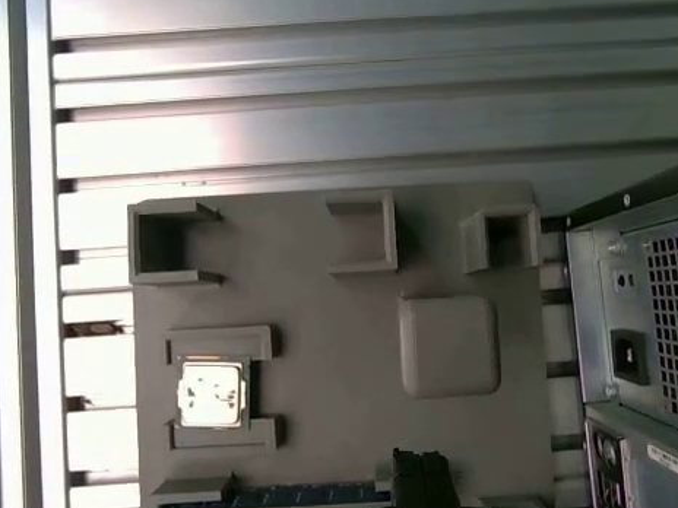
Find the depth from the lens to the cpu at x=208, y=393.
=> ~0.298 m
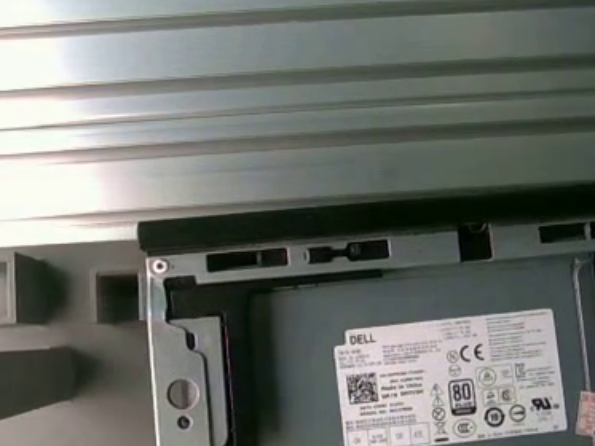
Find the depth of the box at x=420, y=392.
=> ~0.212 m
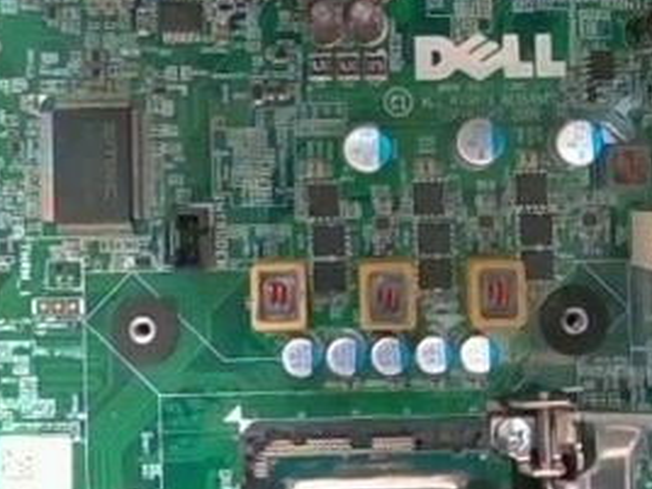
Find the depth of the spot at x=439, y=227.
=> ~0.168 m
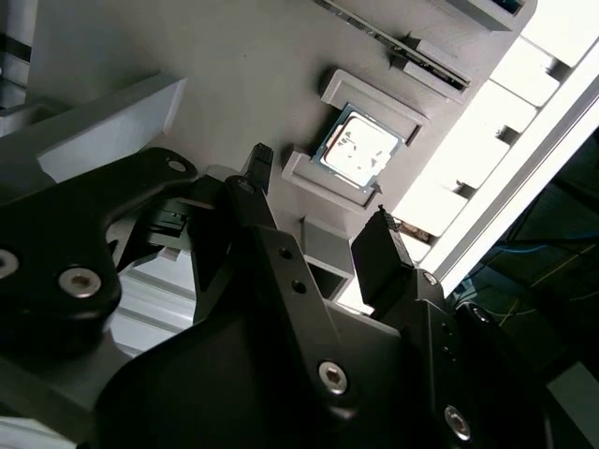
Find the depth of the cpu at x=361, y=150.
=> ~0.200 m
